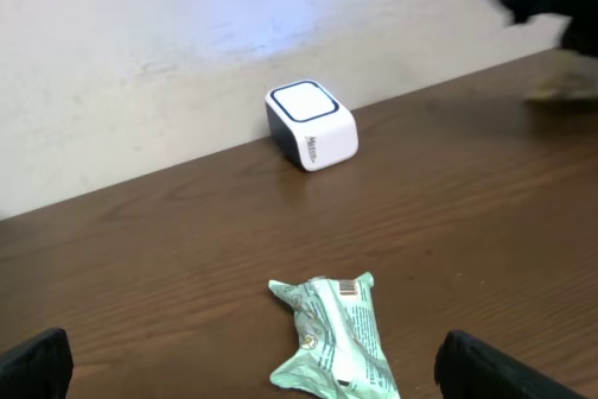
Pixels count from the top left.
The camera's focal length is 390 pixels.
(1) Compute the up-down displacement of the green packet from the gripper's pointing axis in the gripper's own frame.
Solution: 11.2 cm down
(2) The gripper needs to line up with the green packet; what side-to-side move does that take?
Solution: 5.2 cm to the right
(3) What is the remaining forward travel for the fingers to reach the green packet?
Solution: 9.5 cm
